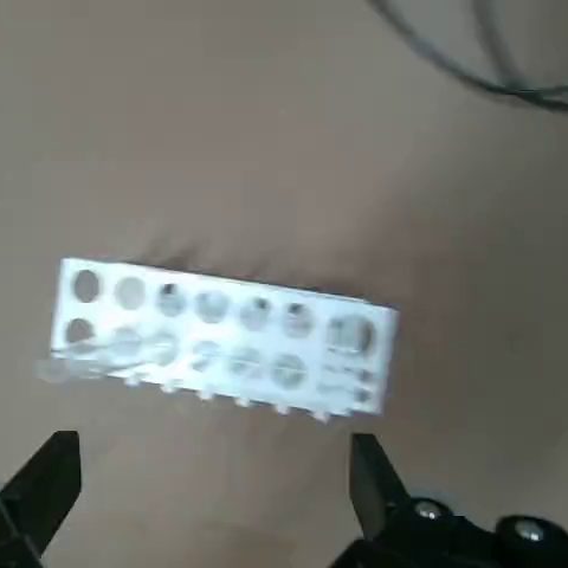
How far to go forward till I'm level with the white test tube rack at x=223, y=337?
A. 7.3 cm B. 15.4 cm
B
